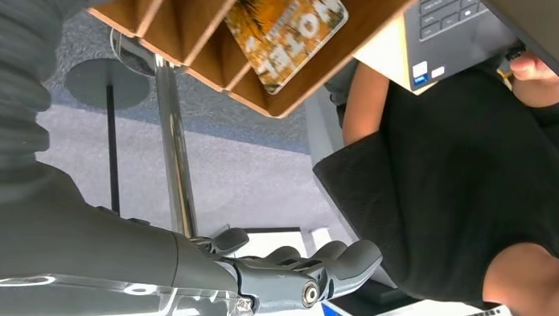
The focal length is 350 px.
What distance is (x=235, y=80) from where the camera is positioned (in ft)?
0.654

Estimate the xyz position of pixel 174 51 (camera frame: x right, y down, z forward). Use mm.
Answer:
(-56, -57, 187)

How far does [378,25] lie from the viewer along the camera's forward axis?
166 millimetres

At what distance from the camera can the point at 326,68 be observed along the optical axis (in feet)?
0.614

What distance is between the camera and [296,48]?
17.1cm

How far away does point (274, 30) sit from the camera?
178 mm

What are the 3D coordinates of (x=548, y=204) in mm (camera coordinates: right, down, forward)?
(403, 70, 507)

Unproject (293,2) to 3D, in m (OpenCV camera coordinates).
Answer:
(0.007, -0.076, 0.171)

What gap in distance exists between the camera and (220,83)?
0.202m

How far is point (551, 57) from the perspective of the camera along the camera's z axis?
0.141 m

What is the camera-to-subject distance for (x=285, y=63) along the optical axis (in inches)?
6.90

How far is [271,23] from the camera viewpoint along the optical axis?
7.03 inches
